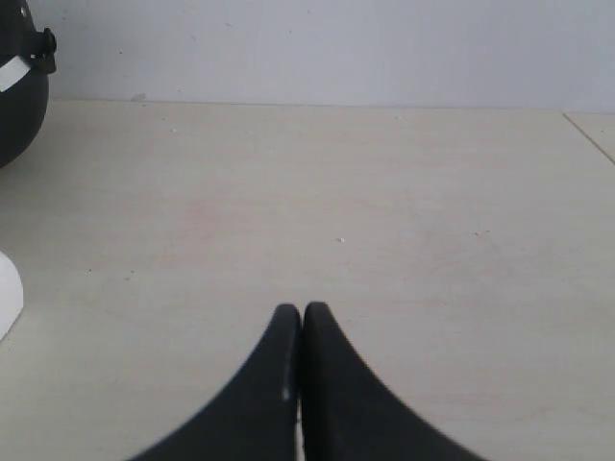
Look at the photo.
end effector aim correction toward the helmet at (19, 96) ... 243 mm left / 20 mm up.
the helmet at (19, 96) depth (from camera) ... 412 mm.
